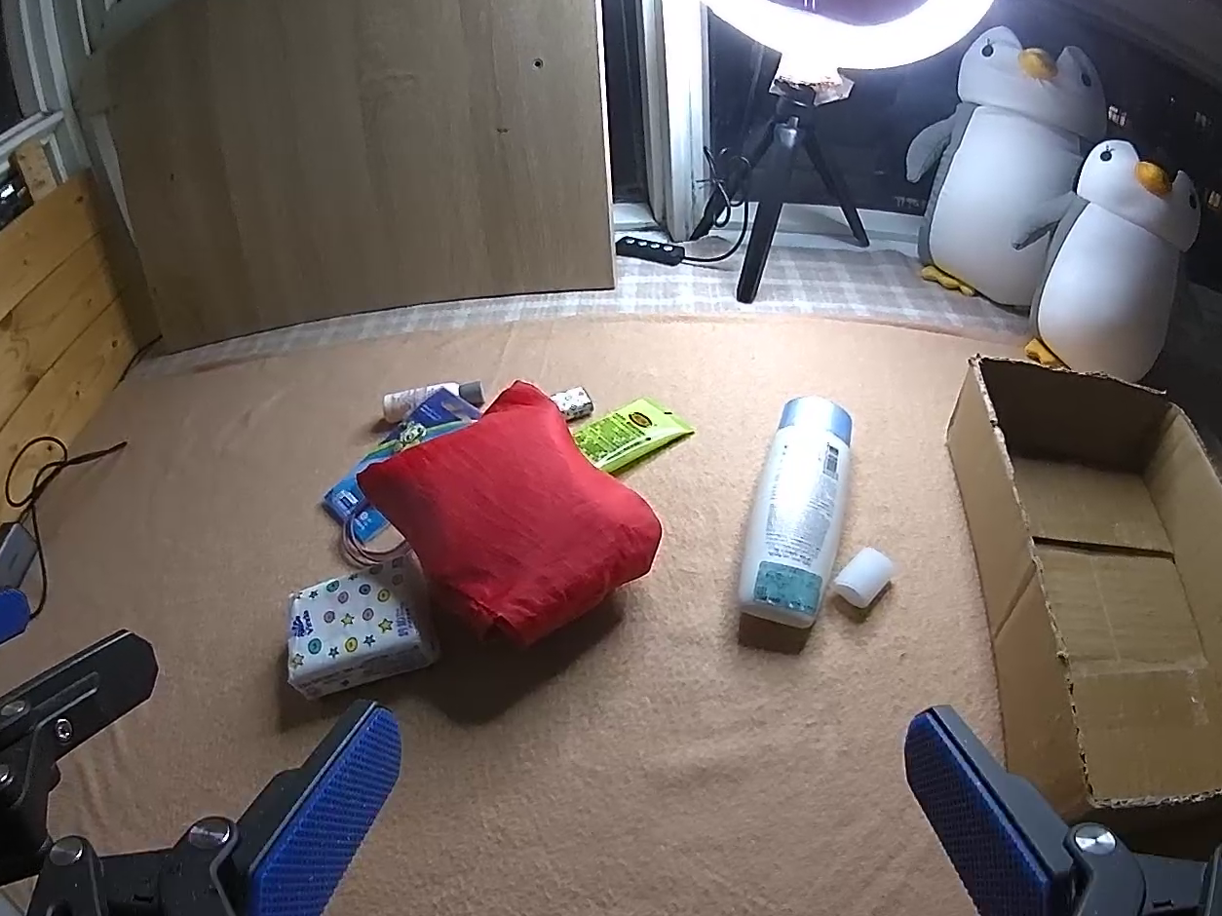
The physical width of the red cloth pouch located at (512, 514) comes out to nine centimetres.
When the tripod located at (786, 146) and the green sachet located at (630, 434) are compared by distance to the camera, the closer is the green sachet.
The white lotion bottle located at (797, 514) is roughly five centimetres across.
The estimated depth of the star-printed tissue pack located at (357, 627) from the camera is twenty-six centimetres.
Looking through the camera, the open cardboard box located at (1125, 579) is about twenty-seven centimetres away.
